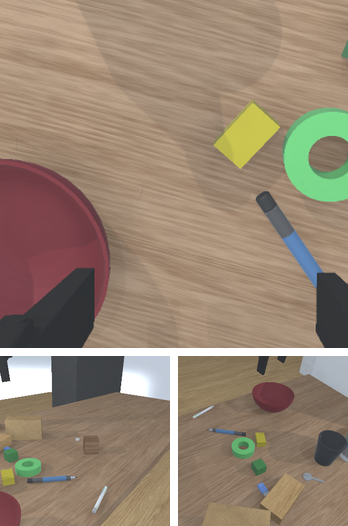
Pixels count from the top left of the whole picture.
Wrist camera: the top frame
1. How far forward is the bowl at (1,240), measured from the fingertips along where the gripper points? Give it in m. Tell me briefly.
About 0.257 m along the axis.
2. Sideways adjustment for the block at (247,134)? Give it in m. Tell me briefly.
Around 0.029 m to the right.
3. if the hand moves 0.09 m straight ahead, does it still fall short of the block at (247,134)
yes
